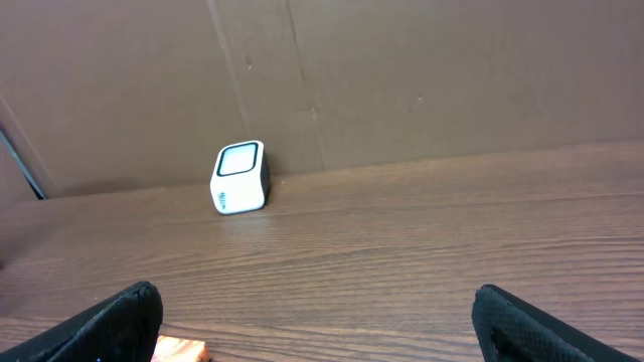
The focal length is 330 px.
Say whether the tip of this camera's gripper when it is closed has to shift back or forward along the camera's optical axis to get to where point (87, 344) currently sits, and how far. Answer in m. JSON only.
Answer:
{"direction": "back", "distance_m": 0.028}

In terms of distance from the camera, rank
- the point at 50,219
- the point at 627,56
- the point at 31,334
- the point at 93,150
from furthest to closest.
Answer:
the point at 93,150
the point at 50,219
the point at 627,56
the point at 31,334

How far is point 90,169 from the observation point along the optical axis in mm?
826

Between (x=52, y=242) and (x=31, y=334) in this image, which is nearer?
(x=31, y=334)

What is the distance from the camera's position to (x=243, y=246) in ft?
1.540

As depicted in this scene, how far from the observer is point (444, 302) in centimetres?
31.0

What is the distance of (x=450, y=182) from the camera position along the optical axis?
0.512 metres

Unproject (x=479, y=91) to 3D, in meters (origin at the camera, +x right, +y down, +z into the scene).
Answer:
(0.265, -0.147, 0.536)

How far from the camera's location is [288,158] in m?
0.674

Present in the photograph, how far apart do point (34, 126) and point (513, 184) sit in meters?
1.051

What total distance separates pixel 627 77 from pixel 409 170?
34.5 centimetres

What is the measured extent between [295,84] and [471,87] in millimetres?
303

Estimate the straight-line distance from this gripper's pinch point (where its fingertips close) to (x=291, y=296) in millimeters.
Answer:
283

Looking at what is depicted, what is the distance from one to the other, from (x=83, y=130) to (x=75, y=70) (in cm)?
14.4

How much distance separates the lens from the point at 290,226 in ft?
1.612

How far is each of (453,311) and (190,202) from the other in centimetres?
52.8

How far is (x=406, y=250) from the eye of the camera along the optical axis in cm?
38.7

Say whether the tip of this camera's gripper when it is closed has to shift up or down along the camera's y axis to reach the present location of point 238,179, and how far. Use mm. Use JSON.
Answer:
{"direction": "up", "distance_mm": 35}

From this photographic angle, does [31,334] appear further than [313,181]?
No

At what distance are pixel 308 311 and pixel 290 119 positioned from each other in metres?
0.394

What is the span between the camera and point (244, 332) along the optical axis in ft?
1.072

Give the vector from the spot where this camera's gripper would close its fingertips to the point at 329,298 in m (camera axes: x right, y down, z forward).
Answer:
(0.011, 0.091, 0.251)

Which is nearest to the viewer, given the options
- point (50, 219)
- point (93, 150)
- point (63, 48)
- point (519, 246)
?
point (519, 246)

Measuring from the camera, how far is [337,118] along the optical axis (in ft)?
2.007

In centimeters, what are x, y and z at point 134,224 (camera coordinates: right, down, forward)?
(-35.1, 8.6, 61.7)

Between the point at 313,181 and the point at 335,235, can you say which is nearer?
the point at 335,235

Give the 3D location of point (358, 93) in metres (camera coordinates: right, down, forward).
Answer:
(0.071, -0.154, 0.582)
